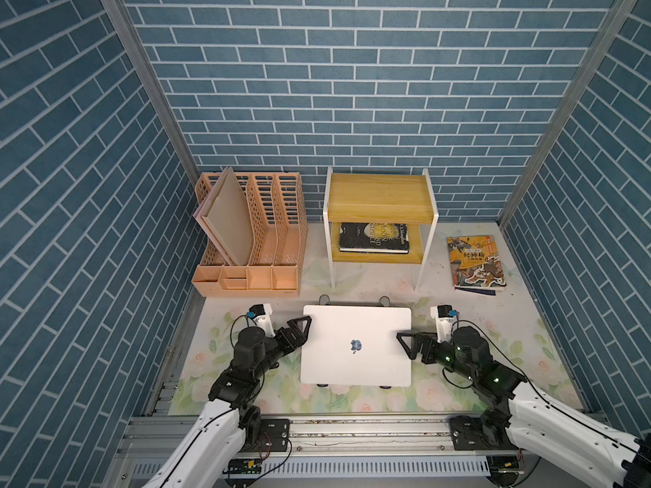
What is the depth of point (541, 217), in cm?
103.3
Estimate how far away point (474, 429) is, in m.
0.756
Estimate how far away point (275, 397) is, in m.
0.812
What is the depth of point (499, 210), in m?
1.241
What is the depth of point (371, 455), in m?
0.730
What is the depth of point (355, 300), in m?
1.010
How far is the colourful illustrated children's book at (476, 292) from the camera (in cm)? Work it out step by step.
Real span ≈ 13.2 cm
Edge pixels: (456, 290), (496, 295)
Apparent span = √((496 − 456)² + (295 − 290)²) = 40 px
Focal length ≈ 300 px
Distance = focal length × real span / apparent span = 300 × 13.2 / 40 = 99.0 cm
